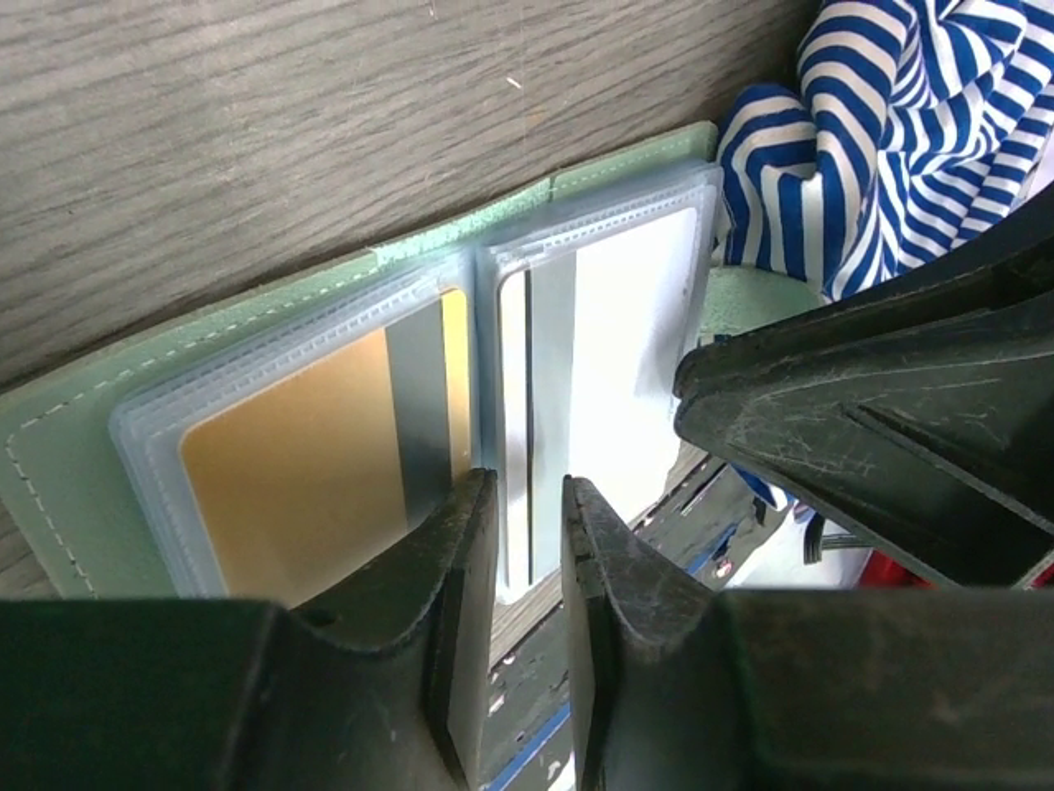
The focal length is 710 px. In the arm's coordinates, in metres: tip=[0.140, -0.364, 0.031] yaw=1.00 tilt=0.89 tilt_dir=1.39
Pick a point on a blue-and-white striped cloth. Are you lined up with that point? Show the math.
Blue-and-white striped cloth: pixel (946, 91)
Going straight down, the gripper lands at: (510, 477)
Offset right in the image ≈ 0.166 m
Offset up in the image ≈ 0.059 m
Image right, in the arm's axes = (cos(yaw), sin(yaw)) = (cos(1.00), sin(1.00)) = (0.540, 0.841)
Image up, in the arm's axes = (-sin(yaw), cos(yaw)) = (-0.841, 0.540)
Move = offset right × image right + offset up × image up = 0.166 × (0.540, 0.841) + 0.059 × (-0.841, 0.540) = (0.040, 0.171) m
New position = tip + move = (0.140, -0.364) + (0.040, 0.171) = (0.180, -0.193) m
Length of the move = √(0.040² + 0.171²) = 0.176 m
Lined up (within 0.02 m)? 0.176 ≥ 0.02, so no
